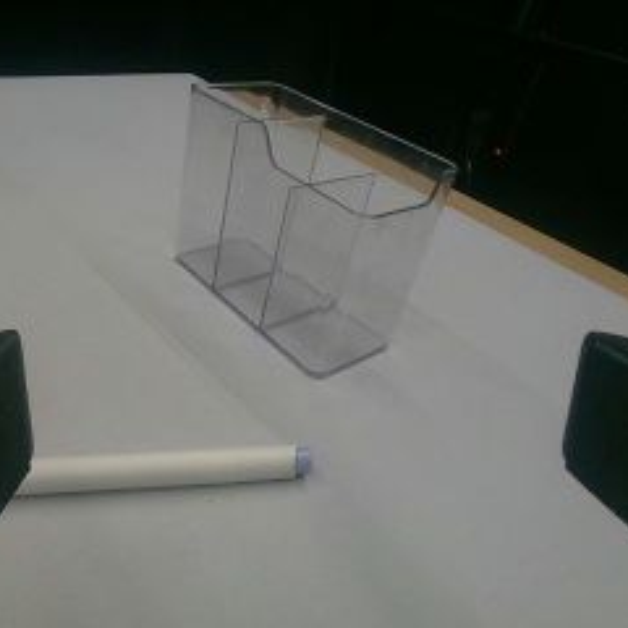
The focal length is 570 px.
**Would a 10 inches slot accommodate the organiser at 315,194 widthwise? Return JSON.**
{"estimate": true}

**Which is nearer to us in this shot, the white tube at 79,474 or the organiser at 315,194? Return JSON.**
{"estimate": "white tube"}

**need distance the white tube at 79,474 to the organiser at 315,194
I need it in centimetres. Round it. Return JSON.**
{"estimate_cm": 14}

